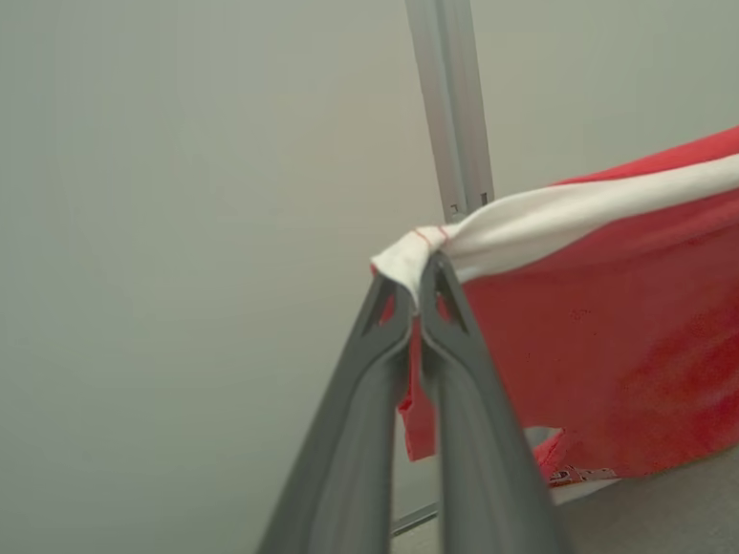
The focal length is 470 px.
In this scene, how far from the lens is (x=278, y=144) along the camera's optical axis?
458 mm

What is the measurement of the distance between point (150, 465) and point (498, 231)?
54.4cm

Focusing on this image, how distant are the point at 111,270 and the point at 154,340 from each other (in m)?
0.083

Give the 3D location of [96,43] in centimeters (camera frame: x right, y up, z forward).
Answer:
(-24.2, 20.7, 40.3)

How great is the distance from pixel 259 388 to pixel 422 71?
0.386 metres

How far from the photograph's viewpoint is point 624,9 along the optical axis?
494 millimetres

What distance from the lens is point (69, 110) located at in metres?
0.415

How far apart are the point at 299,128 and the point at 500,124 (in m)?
0.225

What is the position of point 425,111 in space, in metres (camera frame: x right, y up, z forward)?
(0.060, 0.175, 0.476)

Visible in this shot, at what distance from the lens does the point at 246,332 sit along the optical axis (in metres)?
0.510

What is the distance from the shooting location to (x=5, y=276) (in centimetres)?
44.7

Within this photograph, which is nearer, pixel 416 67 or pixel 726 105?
pixel 416 67

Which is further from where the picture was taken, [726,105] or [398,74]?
[726,105]

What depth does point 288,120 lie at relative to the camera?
0.453m

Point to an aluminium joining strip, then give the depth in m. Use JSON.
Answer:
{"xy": [448, 101], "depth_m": 0.478}

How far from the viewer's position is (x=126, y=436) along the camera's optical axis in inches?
20.51

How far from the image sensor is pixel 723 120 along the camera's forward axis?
22.12 inches
